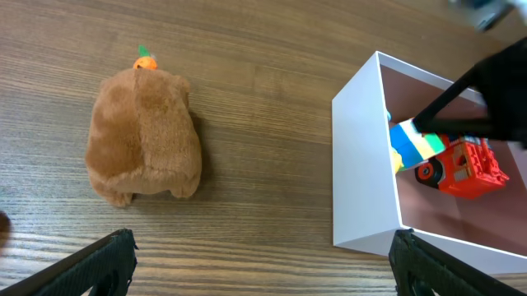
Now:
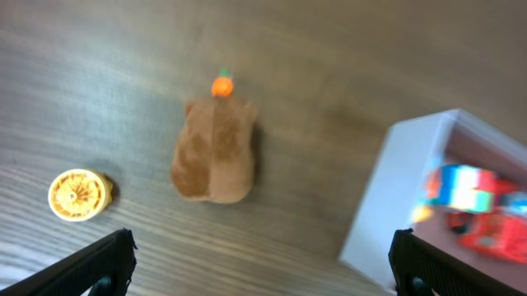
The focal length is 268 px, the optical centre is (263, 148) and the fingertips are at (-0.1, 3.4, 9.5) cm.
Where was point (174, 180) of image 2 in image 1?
[90, 158]
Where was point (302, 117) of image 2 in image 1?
[242, 104]
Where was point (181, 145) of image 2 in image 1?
[96, 107]
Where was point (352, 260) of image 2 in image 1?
[348, 240]
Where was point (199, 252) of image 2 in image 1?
[151, 279]
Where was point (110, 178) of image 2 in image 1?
out of view
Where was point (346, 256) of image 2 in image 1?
[338, 239]
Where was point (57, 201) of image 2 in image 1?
out of view
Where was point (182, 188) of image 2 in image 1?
[103, 164]
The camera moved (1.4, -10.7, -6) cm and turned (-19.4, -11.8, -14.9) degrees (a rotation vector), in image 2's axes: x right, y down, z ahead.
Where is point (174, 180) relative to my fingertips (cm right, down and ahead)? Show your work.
Same point in image 1: (90, 158)
Lens distortion: small
Corrected for the turn = (90, 158) rotated by (19.4, 11.8, 14.9) degrees = (165, 32)
Shift in y = 32 - 180 = -148 px
Pixels from centre = 32 - 148 = -116 px
Depth = (focal length * move down - pixels from centre * move ahead) / shift = (268 * (-10.7) - (-116) * (-6)) / (-148) = (-2867.6 - 696) / (-148) = -3563.6 / (-148) = 24.1 cm
Right of the camera = (x - centre x) * depth / focal length = (174 - 263) * 24.1 / 268 = -8.0 cm
Down from the camera = (y - centre y) * depth / focal length = (180 - 148) * 24.1 / 268 = 2.9 cm
From the fingertips = (right, down, depth) - fingertips = (-8.0, 2.9, 24.1) - (-0.1, 3.4, 9.5) = (-7.9, -0.5, 14.6) cm
Between the fingers? no
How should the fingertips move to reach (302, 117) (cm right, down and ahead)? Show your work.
Same point in image 1: (242, 104)
Lens distortion: small
Corrected for the turn = (242, 104) rotated by (19.4, 11.8, 14.9) degrees = (325, 4)
Shift in y = 4 - 117 = -113 px
Pixels from centre = 4 - 148 = -144 px
Depth = (focal length * move down - pixels from centre * move ahead) / shift = (268 * (-10.7) - (-144) * (-6)) / (-113) = (-2867.6 - 864) / (-113) = -3731.6 / (-113) = 33.0 cm
Right of the camera = (x - centre x) * depth / focal length = (302 - 263) * 33.0 / 268 = 4.8 cm
Down from the camera = (y - centre y) * depth / focal length = (117 - 148) * 33.0 / 268 = -3.8 cm
From the fingertips = (right, down, depth) - fingertips = (4.8, -3.8, 33.0) - (-0.1, 3.4, 9.5) = (4.9, -7.2, 23.5) cm
Between the fingers? no
